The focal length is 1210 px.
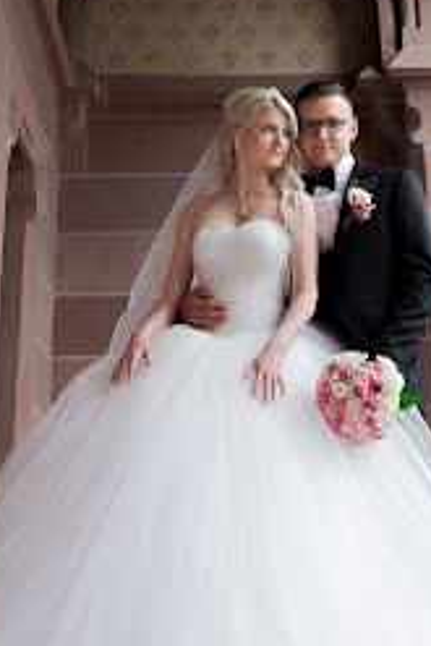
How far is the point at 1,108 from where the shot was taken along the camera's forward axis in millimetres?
5277

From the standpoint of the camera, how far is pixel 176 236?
339 centimetres

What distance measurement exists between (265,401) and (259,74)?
5590 millimetres

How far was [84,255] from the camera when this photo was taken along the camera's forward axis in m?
7.80

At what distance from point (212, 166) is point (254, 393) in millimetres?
901

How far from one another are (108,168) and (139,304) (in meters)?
4.55

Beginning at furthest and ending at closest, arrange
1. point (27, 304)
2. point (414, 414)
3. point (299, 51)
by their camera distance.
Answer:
1. point (299, 51)
2. point (27, 304)
3. point (414, 414)

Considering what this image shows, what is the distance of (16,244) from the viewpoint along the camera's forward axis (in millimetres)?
6615

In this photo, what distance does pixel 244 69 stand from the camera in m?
8.12

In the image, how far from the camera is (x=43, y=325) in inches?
288

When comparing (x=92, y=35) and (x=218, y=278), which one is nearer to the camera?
(x=218, y=278)

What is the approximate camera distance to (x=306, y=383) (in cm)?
296

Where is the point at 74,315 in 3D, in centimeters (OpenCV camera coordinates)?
(-88, -6, 773)

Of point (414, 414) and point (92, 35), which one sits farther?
point (92, 35)

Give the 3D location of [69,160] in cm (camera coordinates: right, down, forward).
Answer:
(-95, -105, 787)

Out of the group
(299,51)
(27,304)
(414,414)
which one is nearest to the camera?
(414,414)

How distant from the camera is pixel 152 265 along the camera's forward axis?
11.7 ft

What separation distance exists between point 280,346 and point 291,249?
352mm

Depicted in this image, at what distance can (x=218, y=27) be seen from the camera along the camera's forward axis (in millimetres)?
8172

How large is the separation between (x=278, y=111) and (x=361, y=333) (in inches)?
25.1

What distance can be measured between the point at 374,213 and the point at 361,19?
17.0 feet

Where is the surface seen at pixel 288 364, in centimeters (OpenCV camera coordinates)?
(18, 10, 298)
